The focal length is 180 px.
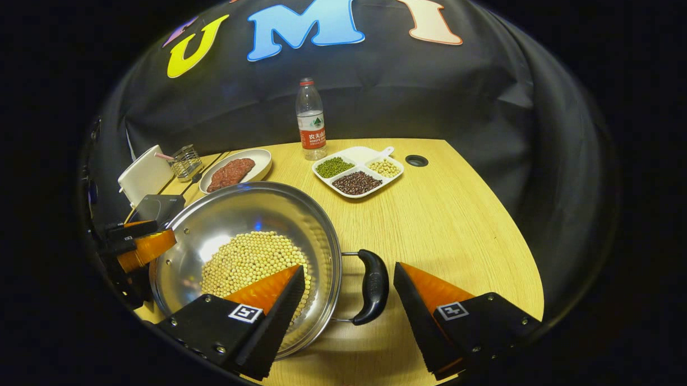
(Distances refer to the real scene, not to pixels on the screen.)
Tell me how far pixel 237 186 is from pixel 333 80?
402 millimetres

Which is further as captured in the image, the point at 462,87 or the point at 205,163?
the point at 205,163

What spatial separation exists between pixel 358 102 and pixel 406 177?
11.36 inches

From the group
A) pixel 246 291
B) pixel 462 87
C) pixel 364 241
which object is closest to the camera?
pixel 246 291

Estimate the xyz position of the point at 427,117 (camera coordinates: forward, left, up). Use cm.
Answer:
(45.2, -24.8, 25.6)

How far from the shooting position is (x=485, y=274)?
15.9 cm

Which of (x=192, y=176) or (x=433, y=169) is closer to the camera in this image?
(x=433, y=169)

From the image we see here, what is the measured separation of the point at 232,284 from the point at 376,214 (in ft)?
0.806

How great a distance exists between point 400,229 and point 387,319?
0.144 m

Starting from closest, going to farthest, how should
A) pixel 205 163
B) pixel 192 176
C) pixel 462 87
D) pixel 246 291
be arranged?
pixel 246 291 < pixel 462 87 < pixel 192 176 < pixel 205 163

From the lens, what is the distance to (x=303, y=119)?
367 millimetres

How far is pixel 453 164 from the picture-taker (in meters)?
0.372

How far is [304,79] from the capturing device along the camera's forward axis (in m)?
0.317

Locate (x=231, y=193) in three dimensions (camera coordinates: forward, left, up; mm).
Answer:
(245, 178, 0)

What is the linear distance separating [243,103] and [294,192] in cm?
47.8

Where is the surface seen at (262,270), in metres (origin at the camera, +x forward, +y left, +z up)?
(0.197, 0.107, -0.115)

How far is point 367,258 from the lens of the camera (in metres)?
0.144

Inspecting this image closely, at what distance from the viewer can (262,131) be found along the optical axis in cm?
52.3

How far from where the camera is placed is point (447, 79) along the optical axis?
1.150ft

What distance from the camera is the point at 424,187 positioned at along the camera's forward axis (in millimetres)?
319

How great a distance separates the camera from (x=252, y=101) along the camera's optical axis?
447mm

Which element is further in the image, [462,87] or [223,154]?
[223,154]

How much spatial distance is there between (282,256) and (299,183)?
19.4cm
